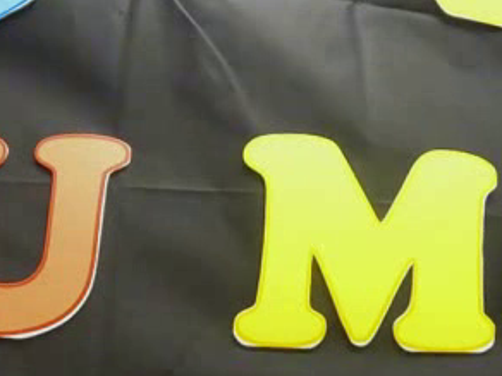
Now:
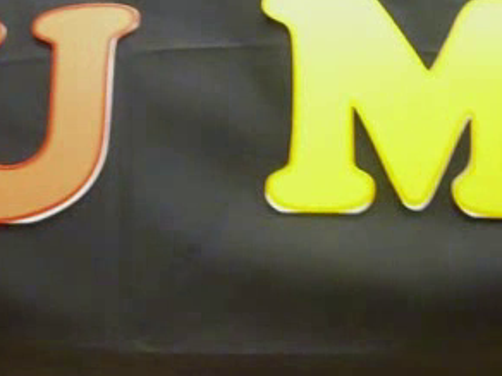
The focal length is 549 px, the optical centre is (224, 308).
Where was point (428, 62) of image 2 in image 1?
[381, 214]
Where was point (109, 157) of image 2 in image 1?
[96, 285]
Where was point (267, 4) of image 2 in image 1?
[247, 155]
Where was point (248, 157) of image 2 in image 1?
[219, 294]
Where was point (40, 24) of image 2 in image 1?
[41, 149]
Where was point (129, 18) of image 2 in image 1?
[123, 154]
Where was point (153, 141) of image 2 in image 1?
[136, 274]
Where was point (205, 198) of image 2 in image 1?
[180, 329]
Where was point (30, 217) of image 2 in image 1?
[20, 333]
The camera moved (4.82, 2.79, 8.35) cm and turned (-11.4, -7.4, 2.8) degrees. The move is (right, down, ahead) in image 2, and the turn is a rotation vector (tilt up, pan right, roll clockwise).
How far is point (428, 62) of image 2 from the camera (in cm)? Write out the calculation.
Match in image 1: (381, 214)
Lens distortion: too large to triangulate
Depth ≈ 51.2 cm
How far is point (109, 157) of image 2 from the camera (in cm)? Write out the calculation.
Match in image 1: (96, 285)
Lens distortion: too large to triangulate
Depth ≈ 56.1 cm
